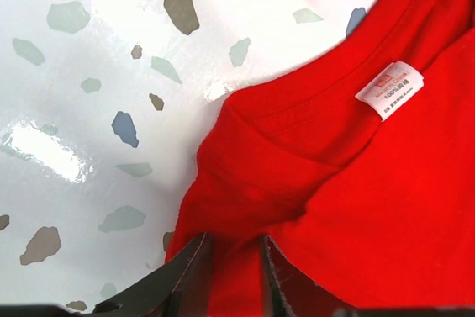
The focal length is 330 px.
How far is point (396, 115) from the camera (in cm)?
17.1
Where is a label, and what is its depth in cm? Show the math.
Pixel: (399, 81)
Opposite edges: (371, 107), (413, 68)
Apparent size = √((413 - 371)² + (107 - 68)²) = 57 px
Actual size ≈ 2.7 cm
Depth = focal length × actual size / apparent size = 330 × 2.7 / 57 = 15.6 cm
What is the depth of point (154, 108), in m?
0.142
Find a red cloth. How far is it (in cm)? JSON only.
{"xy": [393, 211], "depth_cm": 18.8}
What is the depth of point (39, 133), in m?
0.131
